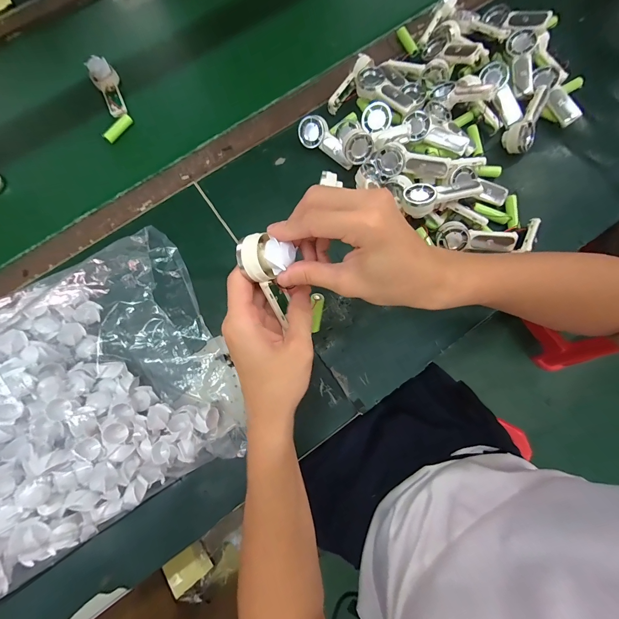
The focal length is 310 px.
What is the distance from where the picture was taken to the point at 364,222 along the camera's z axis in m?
0.198

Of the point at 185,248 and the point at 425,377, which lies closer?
the point at 185,248

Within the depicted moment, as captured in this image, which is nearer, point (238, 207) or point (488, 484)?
point (488, 484)

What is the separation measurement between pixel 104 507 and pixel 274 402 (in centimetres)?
26.7

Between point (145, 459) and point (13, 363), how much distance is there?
178 millimetres

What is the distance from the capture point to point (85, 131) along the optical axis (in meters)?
0.593

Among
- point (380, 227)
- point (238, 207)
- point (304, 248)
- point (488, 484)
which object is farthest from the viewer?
point (238, 207)

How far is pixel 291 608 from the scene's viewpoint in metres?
0.262

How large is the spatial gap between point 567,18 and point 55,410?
93.8 cm

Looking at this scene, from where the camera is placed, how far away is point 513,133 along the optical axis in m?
0.416

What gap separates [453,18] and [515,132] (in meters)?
0.214

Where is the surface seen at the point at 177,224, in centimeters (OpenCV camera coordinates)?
(-18.4, -11.9, 42.8)

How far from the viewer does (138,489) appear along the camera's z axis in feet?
1.100

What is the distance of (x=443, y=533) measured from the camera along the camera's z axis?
0.350 meters

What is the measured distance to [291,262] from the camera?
240mm

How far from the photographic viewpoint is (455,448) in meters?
0.437

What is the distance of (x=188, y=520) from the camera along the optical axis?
0.352 m

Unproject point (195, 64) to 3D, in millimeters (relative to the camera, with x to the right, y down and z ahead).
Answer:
(-242, -520, 650)

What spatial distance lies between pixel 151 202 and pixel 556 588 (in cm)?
58.3

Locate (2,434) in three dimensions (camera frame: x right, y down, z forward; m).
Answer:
(-0.322, 0.131, 0.320)

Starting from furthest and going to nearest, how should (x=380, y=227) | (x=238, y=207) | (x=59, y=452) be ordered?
(x=238, y=207), (x=59, y=452), (x=380, y=227)

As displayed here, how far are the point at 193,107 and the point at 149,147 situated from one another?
0.435 feet
